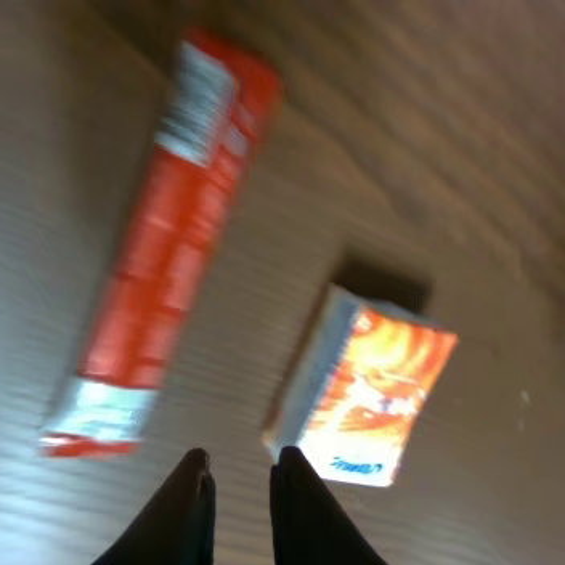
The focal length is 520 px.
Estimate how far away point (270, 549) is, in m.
0.246
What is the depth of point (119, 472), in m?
0.210
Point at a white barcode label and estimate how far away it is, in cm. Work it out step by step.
Position in the image: (190, 126)
Opposite edges: (183, 157), (211, 57)
Size in the image = √((211 - 183)² + (157 - 57)²) = 104 px
Real size ≈ 3.4 cm
Distance = focal length × real size / size in the image = 520 × 3.4 / 104 = 17.0 cm
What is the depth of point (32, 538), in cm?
20.6
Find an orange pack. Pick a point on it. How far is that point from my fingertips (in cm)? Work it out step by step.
Where the fingertips would meet: at (230, 473), depth ≈ 9.5 cm
Orange pack: at (228, 85), depth ≈ 17.2 cm
Ahead = object depth - fingertip depth = 17.2 - 9.5 = 7.7 cm
Right of the fingertips ≈ -0.1 cm
Down from the fingertips ≈ -10.1 cm
Total distance = √(ahead² + right² + down²) = √(7.7² + (-0.1)² + (-10.1)²) = 12.7 cm
